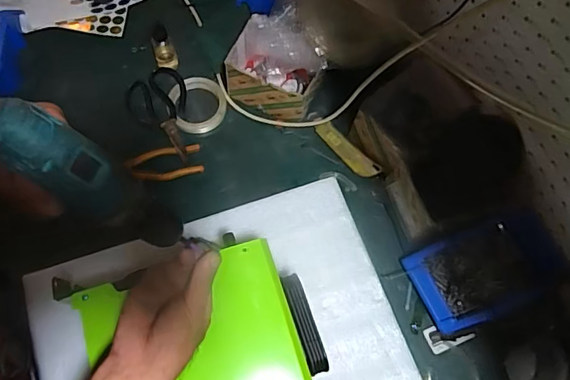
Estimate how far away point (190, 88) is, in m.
0.777
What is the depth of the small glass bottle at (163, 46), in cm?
78.1
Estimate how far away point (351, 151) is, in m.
0.739
